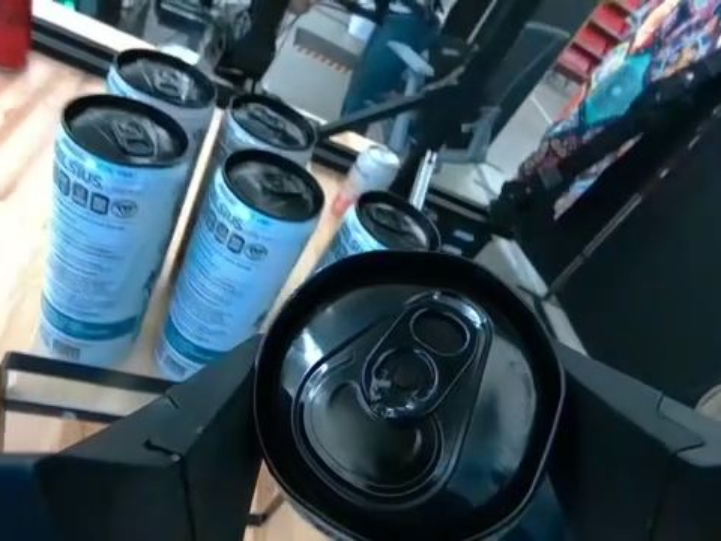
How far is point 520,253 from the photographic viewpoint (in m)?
2.99

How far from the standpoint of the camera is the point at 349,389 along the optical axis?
83 millimetres

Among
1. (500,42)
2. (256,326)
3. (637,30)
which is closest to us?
(256,326)

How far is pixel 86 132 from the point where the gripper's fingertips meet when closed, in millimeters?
173

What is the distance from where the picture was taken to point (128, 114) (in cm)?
22.2

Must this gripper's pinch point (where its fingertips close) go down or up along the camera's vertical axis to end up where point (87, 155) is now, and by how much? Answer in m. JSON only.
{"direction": "up", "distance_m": 0.067}

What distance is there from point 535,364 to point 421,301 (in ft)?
0.08

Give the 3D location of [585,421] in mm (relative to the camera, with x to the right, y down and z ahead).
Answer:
(37, 25, 79)

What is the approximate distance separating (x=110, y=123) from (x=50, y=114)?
53.8 cm

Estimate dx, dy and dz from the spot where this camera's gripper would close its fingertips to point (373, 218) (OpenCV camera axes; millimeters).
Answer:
(-2, -48, 158)

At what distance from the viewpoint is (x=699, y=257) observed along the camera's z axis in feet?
6.68

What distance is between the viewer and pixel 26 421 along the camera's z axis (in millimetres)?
381

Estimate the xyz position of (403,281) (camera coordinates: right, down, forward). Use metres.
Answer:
(0.008, 0.002, 0.093)

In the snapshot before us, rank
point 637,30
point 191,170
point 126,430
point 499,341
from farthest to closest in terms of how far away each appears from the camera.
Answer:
point 637,30
point 191,170
point 499,341
point 126,430

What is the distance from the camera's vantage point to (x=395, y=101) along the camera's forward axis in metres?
0.84

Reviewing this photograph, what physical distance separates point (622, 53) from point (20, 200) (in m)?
2.87

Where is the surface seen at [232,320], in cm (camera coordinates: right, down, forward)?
(-7.2, 2.8, 27.1)

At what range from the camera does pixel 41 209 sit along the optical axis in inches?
20.83

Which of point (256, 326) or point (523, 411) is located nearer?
point (523, 411)

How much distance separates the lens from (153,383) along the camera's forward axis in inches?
10.94

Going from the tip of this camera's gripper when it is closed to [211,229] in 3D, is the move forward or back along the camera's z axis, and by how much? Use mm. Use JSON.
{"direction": "forward", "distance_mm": 134}

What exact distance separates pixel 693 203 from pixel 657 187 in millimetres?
213

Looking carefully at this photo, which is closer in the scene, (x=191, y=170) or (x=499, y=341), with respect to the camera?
(x=499, y=341)

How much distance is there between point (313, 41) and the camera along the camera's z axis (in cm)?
333.2

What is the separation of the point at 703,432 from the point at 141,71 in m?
0.28

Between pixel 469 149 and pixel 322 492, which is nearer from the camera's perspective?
pixel 322 492

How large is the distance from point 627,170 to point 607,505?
8.997 ft
